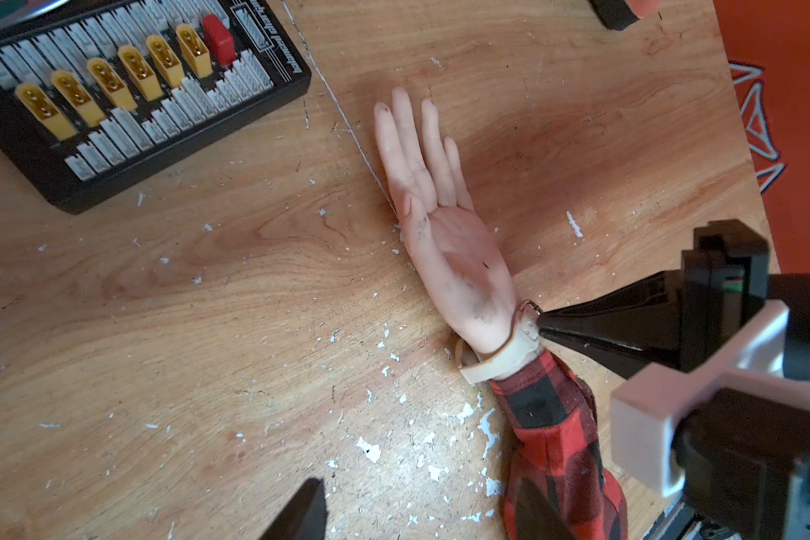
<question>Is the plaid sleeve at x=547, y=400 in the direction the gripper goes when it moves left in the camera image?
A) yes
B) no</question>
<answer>B</answer>
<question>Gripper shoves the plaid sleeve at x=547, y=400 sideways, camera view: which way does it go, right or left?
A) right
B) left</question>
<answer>A</answer>
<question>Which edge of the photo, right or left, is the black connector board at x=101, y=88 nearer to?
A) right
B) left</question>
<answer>B</answer>
